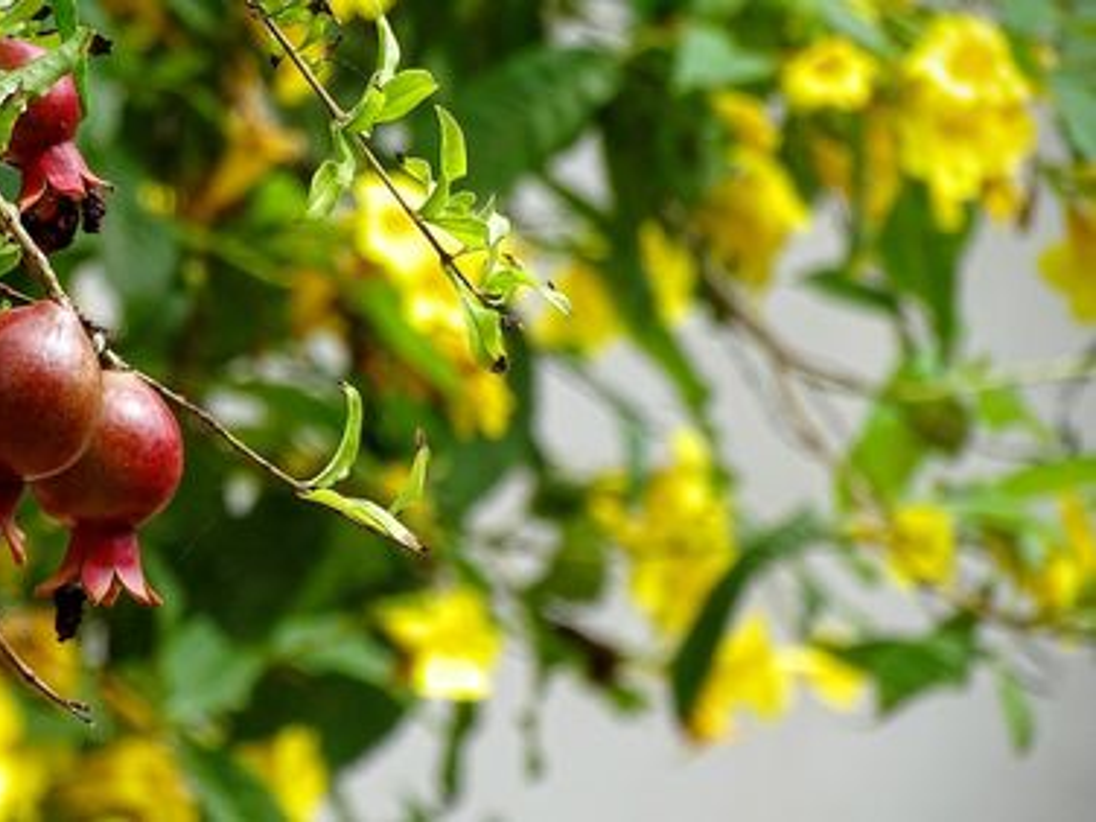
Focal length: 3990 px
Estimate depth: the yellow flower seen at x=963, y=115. Estimated at 1.78 metres.
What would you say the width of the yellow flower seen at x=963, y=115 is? Around 0.06 metres, I'd say.
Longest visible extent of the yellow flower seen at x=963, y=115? I'd say 0.09 metres.
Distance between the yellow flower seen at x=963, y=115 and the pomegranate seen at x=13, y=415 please Roughly 0.96 metres in a straight line.
